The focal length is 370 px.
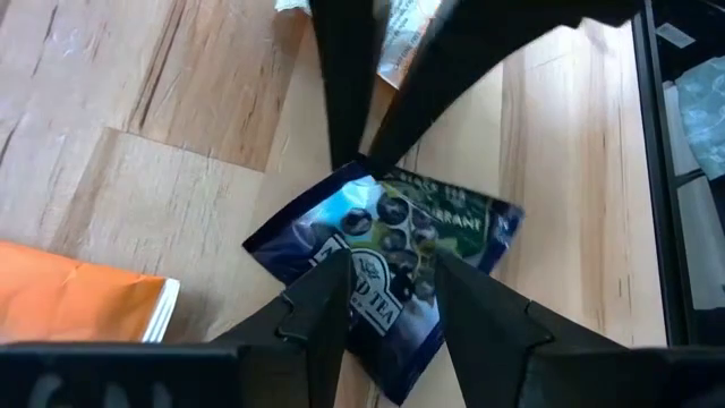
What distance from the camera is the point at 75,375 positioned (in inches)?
1.38

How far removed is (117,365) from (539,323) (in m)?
0.064

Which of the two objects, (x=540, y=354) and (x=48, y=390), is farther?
(x=540, y=354)

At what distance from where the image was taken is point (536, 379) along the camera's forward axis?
0.187 feet

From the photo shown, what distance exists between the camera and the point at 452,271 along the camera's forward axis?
0.092m

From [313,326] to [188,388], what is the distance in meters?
0.029

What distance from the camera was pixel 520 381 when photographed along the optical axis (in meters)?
0.061

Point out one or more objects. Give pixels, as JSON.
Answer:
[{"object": "dark blue tea sachet", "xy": [385, 244]}]

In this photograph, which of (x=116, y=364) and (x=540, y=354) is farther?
(x=540, y=354)

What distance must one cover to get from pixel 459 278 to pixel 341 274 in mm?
28

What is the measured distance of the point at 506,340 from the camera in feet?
0.214

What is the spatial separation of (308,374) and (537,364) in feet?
0.118

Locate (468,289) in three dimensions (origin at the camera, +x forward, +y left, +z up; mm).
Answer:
(81, -23, -18)

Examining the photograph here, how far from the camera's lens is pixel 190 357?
3.5cm

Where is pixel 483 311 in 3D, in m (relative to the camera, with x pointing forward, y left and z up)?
(0.074, -0.024, -0.021)

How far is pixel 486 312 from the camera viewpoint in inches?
2.86

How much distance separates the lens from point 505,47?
0.086 m

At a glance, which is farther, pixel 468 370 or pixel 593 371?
pixel 468 370
